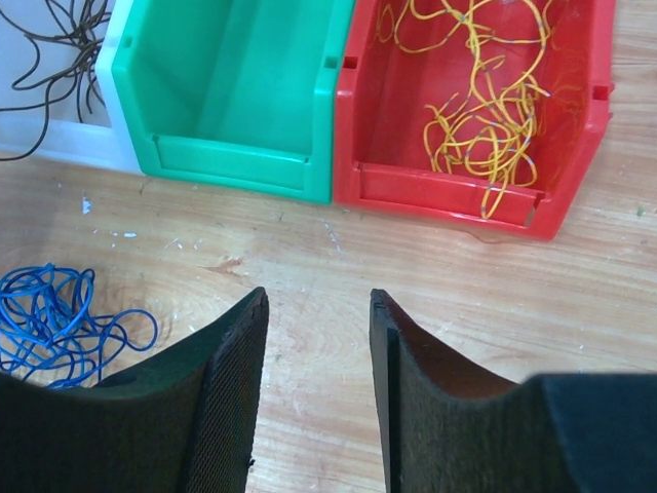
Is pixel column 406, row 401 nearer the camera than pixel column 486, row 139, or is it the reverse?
Pixel column 406, row 401.
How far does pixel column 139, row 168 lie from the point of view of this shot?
Around 272 mm.
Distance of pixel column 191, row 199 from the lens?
Around 299 mm.
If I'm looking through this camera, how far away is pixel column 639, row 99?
Around 262 mm.
